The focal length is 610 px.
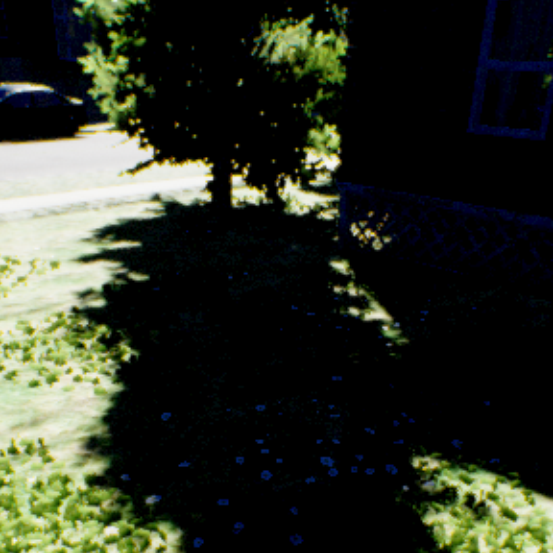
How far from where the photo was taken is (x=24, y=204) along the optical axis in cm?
1238

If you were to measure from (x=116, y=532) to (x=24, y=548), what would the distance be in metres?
0.54

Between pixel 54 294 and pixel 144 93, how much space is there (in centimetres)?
559

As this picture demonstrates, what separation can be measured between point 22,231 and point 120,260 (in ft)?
8.22

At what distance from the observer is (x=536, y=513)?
153 inches

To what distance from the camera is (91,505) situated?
12.7 feet

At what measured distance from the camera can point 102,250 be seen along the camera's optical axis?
983 cm

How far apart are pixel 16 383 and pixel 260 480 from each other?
262 cm

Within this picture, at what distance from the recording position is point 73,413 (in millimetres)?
5049

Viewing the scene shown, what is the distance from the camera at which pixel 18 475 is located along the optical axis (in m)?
4.10

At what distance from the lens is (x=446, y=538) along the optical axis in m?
3.65

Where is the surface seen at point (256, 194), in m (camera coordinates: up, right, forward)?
(1.73, -0.43, 14.71)

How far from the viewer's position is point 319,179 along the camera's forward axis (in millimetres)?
17141

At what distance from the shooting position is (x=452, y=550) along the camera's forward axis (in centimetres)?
348

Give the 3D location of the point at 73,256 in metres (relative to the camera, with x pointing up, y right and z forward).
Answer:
(0.21, -3.01, 9.48)

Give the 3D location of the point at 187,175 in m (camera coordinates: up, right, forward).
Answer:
(2.37, -2.22, 16.29)
